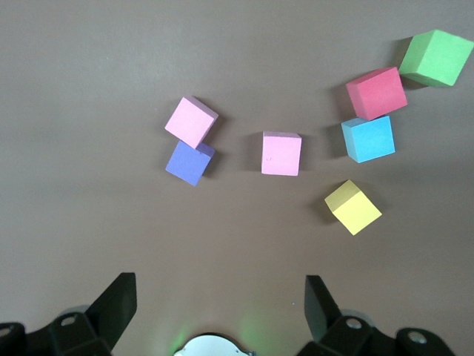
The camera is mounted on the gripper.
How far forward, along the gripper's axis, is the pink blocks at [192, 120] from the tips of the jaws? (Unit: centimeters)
30.6 cm

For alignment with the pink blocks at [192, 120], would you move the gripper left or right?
left

